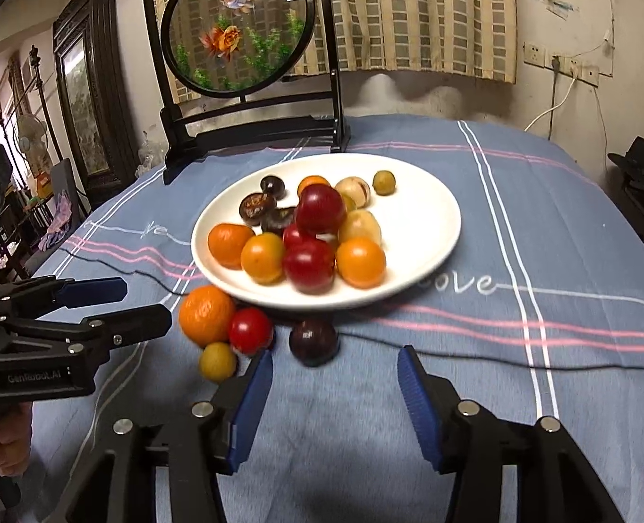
Give the depth of the surface at [421, 346] relative to the camera. (in inches) Digits only.
7

Camera distance of the surface at [313, 215] in inches? Digits only.
8

What's nearer the camera in this picture, the surface at [291, 366] or the surface at [479, 251]?
surface at [291, 366]

Need the closer of the surface at [277, 258] and the surface at [319, 407] to the camera.
surface at [319, 407]

Work out how far the surface at [437, 234] is from the camera's viewpoint. (in inches) Digits only.
9

what is distance between the surface at [319, 407] and the surface at [313, 215]
(in inches) Digits only.
5

Give an estimate of the distance between the surface at [479, 251] and the surface at [421, 346]. (in inches) Digits only.
4

